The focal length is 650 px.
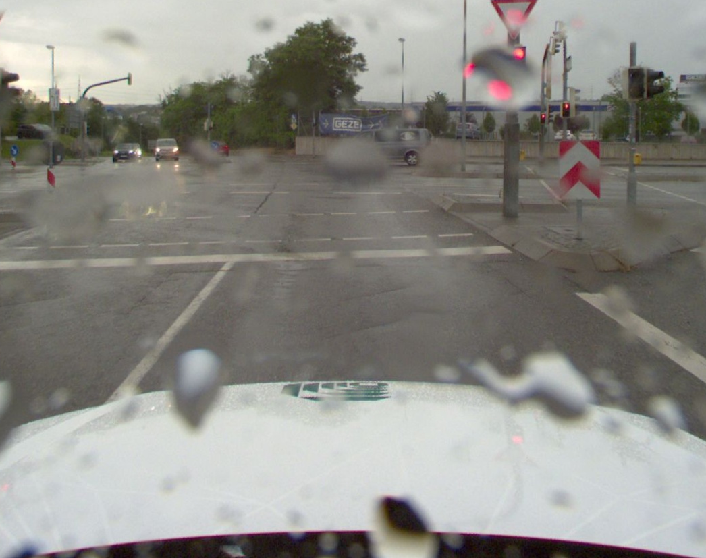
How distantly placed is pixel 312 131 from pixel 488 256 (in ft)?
152

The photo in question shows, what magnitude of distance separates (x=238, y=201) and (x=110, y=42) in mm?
4975

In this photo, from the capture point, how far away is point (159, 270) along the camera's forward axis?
302 inches

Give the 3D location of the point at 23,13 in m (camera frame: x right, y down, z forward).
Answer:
(-5.86, -4.55, 10.64)

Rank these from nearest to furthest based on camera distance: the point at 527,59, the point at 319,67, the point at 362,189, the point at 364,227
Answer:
the point at 527,59 < the point at 364,227 < the point at 362,189 < the point at 319,67

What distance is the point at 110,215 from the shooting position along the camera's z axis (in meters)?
12.7

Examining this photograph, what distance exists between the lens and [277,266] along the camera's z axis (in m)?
7.64

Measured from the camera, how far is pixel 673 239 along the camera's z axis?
837 cm

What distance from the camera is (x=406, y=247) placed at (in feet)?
29.3

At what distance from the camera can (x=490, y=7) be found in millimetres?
11254

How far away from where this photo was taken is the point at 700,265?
7.95 m

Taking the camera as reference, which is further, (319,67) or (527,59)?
(319,67)

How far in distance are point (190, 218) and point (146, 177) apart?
50.6 ft

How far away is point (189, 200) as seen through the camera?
618 inches

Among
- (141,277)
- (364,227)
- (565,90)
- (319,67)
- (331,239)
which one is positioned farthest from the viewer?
(319,67)

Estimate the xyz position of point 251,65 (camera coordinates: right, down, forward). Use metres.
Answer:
(-10.08, -20.46, 60.97)

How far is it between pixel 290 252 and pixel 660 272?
436 centimetres

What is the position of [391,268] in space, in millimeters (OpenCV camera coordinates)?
(402, -151, 7524)

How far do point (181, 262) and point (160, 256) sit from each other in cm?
46

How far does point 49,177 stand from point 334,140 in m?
36.0

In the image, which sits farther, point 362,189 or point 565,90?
point 565,90

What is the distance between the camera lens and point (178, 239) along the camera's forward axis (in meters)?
9.89

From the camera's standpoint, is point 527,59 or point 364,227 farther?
point 364,227
